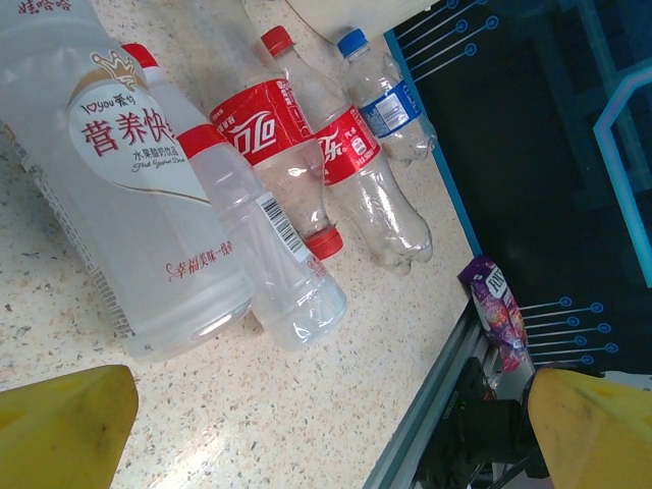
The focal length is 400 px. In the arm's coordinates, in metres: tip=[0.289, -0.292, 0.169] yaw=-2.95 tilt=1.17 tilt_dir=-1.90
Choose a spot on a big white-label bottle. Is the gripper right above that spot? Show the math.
Big white-label bottle: at (112, 172)
Where the gripper would land: (85, 408)
Gap right in the picture ~ -0.033 m, ignoring height (the point only appears right of the landing spot because of the viewpoint)
Gap up in the picture ~ 0.088 m
Picture right, in the arm's axes = (cos(yaw), sin(yaw)) = (cos(-2.95), sin(-2.95)) = (-0.982, -0.190)
Picture up, in the arm's axes = (-sin(yaw), cos(yaw)) = (0.190, -0.982)
Move = gap right * picture right + gap up * picture up = -0.033 * (-0.982, -0.190) + 0.088 * (0.190, -0.982) = (0.049, -0.080) m
Target = tip + move = (0.289, -0.292) + (0.049, -0.080) = (0.338, -0.372) m
Length of the move = sqrt(0.049**2 + (-0.080)**2) = 0.094 m
Lined up (within 0.02 m)? 0.094 >= 0.02, so no
